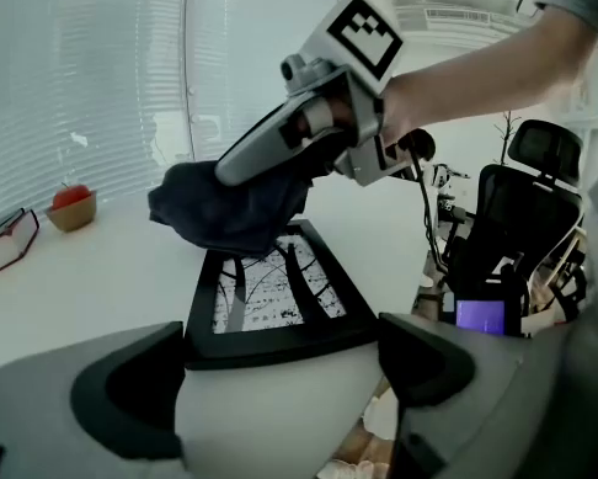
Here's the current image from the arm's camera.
larger camera distance the spot at (x=382, y=287) or the spot at (x=353, y=65): The spot at (x=382, y=287).
viewer distance to the cloth seen at (x=230, y=209): 15.5 centimeters.
depth order the spot at (x=122, y=203) vs the spot at (x=183, y=229) - farther: The spot at (x=122, y=203).
depth reading for the spot at (x=402, y=79): 13.1 centimeters.
